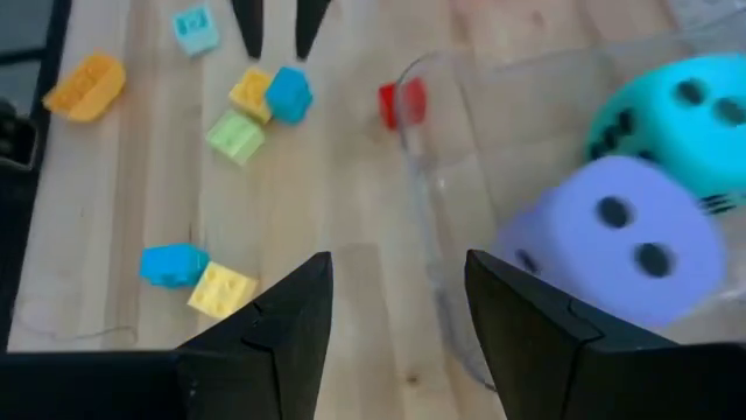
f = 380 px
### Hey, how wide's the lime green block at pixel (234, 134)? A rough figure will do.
4 cm

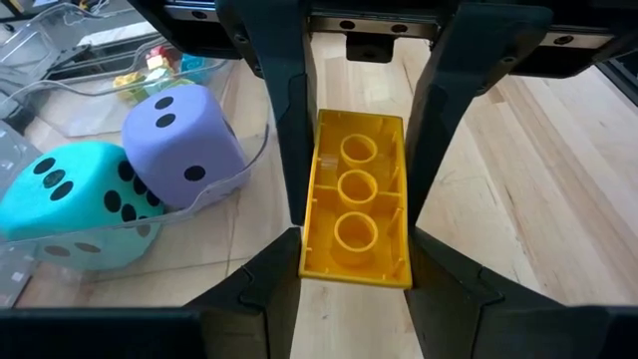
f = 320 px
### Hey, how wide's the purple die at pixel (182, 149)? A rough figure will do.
8 cm

